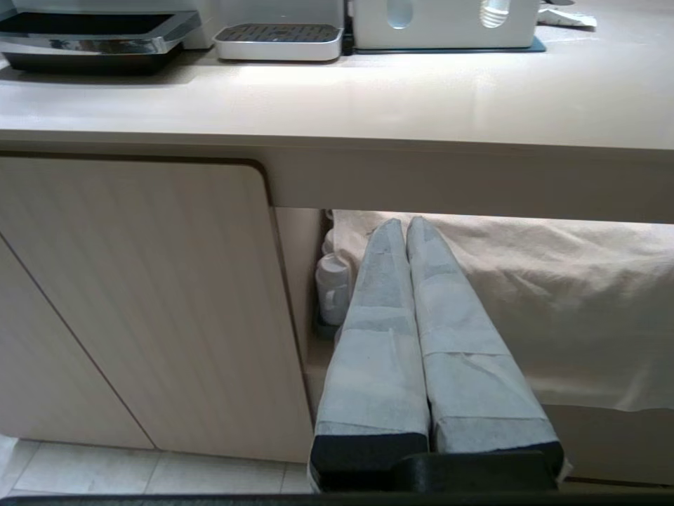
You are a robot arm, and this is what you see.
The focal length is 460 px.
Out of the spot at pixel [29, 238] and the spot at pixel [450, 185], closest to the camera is the spot at pixel [450, 185].
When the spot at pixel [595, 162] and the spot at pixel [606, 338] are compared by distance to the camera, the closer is the spot at pixel [595, 162].
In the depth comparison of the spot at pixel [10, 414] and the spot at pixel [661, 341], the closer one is the spot at pixel [661, 341].
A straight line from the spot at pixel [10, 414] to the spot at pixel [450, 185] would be 47 inches long.
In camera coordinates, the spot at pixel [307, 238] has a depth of 31 inches.
